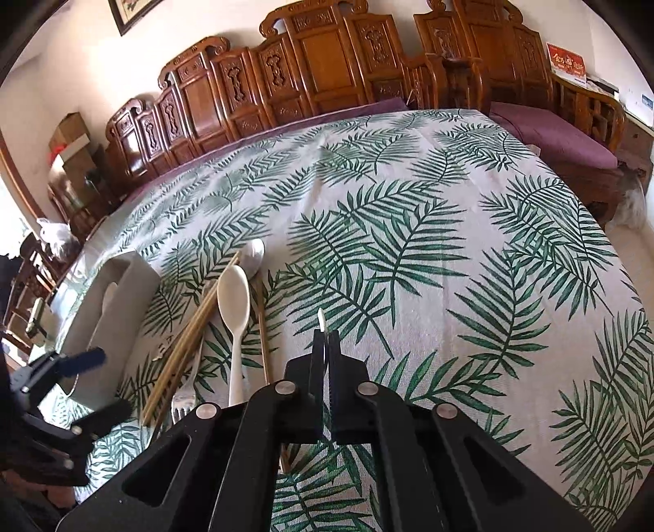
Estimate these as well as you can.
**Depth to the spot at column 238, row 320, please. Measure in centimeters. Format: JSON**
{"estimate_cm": 19.8}

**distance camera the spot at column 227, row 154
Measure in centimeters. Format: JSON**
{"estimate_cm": 56.1}

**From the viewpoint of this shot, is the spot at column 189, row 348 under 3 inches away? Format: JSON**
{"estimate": false}

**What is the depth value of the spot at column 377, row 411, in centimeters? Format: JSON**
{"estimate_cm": 6.7}

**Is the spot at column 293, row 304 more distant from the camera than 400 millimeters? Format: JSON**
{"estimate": false}

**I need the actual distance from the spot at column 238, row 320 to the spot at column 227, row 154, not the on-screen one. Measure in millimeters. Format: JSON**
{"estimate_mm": 535}

